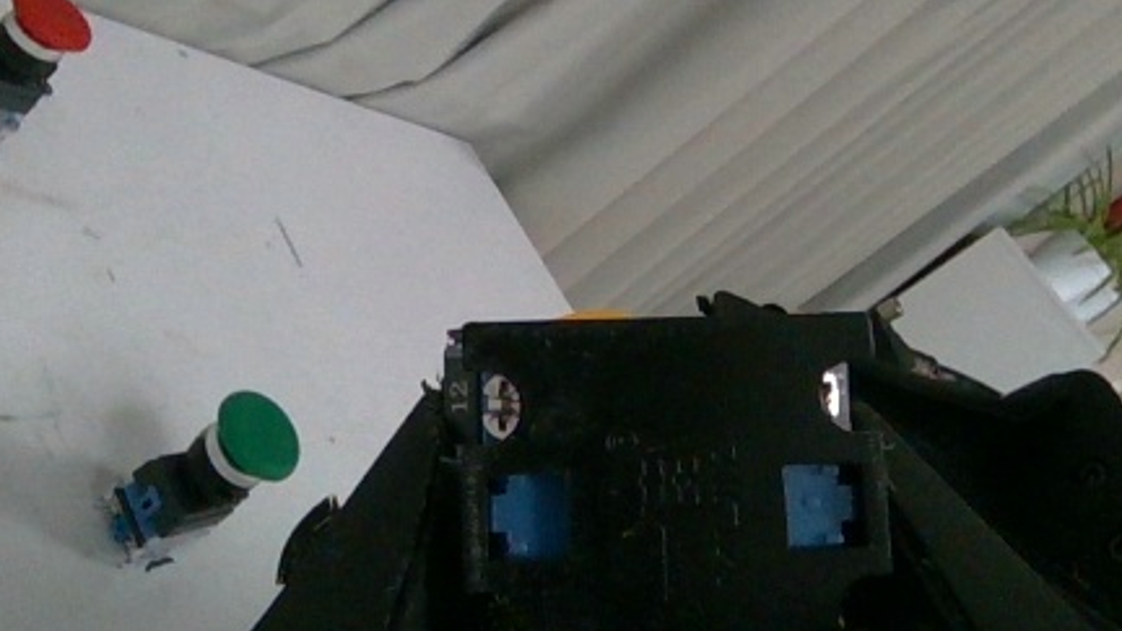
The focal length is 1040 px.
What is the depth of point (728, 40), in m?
1.002
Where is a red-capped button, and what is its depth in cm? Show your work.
Position in the image: (48, 14)
Endpoints: (16, 18), (84, 18)
Apparent span = 84 − 16 = 68 px
Actual span ≈ 3.1 cm
Depth = focal length × actual span ÷ apparent span = 1040 × 3.1 ÷ 68 = 47.4 cm
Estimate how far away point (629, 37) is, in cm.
96.7
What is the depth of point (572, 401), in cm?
8.1
